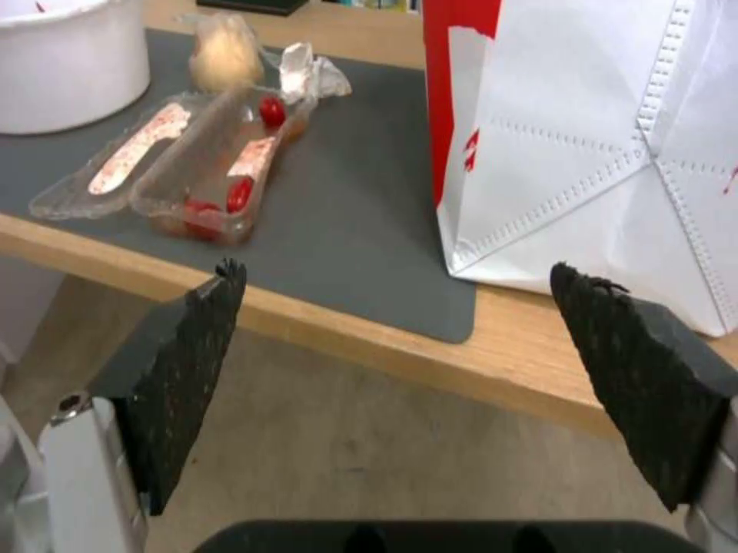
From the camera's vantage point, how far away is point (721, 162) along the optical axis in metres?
0.21

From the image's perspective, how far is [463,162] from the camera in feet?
0.86

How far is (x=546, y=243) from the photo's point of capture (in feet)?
0.85

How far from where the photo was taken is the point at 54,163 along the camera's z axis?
0.39 m

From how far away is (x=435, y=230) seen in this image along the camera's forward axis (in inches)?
13.16

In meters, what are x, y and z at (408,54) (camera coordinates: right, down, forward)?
(0.062, -0.270, 0.600)

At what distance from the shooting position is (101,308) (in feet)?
4.13

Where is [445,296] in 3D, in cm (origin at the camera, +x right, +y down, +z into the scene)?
(5.8, 1.1, 28.8)

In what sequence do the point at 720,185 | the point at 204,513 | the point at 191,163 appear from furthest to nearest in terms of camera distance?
the point at 204,513 → the point at 191,163 → the point at 720,185

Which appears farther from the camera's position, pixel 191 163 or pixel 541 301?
pixel 191 163

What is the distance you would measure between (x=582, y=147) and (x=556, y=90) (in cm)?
3.2

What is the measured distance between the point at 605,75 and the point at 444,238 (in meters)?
0.13

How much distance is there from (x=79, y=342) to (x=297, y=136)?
1.15 metres

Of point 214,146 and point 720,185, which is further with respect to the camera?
point 214,146

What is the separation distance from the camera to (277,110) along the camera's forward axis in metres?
0.43

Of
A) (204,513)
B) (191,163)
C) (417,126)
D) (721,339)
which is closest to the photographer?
(721,339)

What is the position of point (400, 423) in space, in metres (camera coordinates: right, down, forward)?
(0.077, 0.284, 0.962)

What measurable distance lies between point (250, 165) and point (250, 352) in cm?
79.5

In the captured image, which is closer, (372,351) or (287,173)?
(372,351)

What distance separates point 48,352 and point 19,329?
0.09 m

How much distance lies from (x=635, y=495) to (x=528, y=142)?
3.120 ft

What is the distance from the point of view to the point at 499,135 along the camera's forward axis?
0.791ft

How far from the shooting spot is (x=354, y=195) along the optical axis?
364 mm
